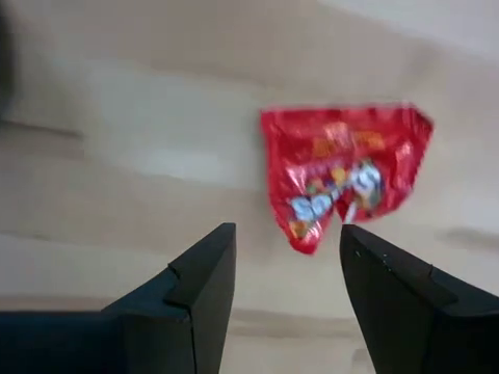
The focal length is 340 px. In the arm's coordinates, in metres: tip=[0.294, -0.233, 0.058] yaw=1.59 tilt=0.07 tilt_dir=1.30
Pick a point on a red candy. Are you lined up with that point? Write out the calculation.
Red candy: at (345, 178)
Where the gripper would land: (281, 186)
Offset right in the image ≈ 0.029 m
Offset up in the image ≈ 0.004 m
Image right, in the arm's axes = (cos(yaw), sin(yaw)) = (cos(1.59), sin(1.59)) = (-0.019, 1.000)
Image up, in the arm's axes = (-sin(yaw), cos(yaw)) = (-1.000, -0.019)
Move = offset right · image right + offset up · image up = 0.029 · (-0.019, 1.000) + 0.004 · (-1.000, -0.019) = (-0.005, 0.029) m
Goal = tip + move = (0.294, -0.233) + (-0.005, 0.029) = (0.289, -0.204) m
Length of the move = √((-0.005)² + 0.029²) = 0.029 m
Lined up (within 0.02 m)? 0.029 ≥ 0.02, so no
